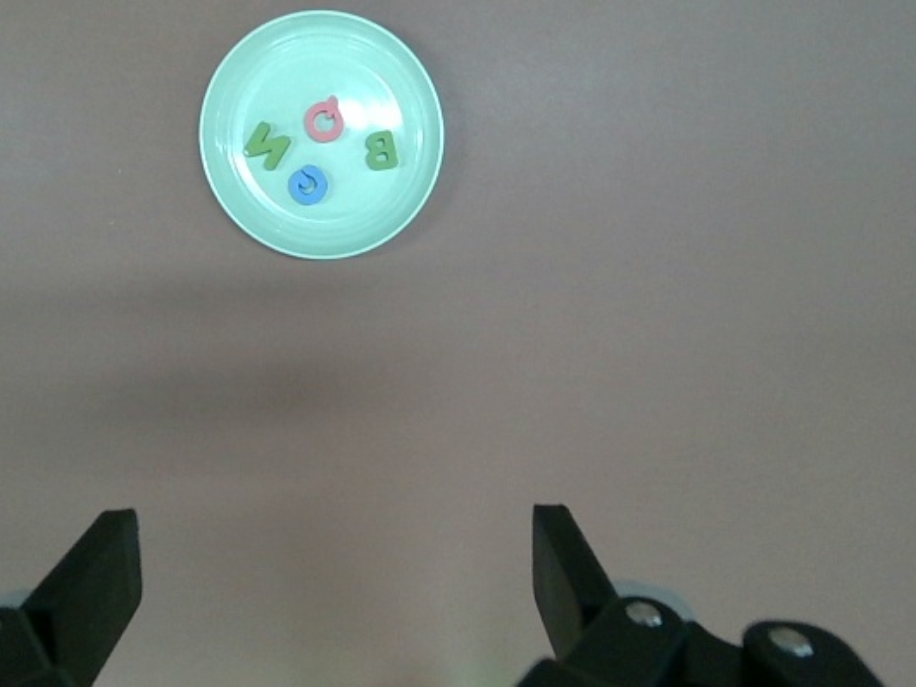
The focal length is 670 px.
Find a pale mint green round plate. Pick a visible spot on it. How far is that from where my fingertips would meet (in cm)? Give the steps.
Where the fingertips would meet: pixel (335, 518), depth ≈ 16.4 cm
Pale mint green round plate: pixel (309, 57), depth ≈ 55.0 cm
Ahead = object depth - fingertip depth = 55.0 - 16.4 = 38.6 cm
Right of the fingertips ≈ -4.7 cm
Down from the fingertips ≈ -23.9 cm
Total distance = sqrt(ahead^2 + right^2 + down^2) = sqrt(38.6^2 + (-4.7)^2 + (-23.9)^2) = 45.6 cm
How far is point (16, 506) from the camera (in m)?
0.616
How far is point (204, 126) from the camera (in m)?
0.540
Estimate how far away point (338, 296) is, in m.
0.581
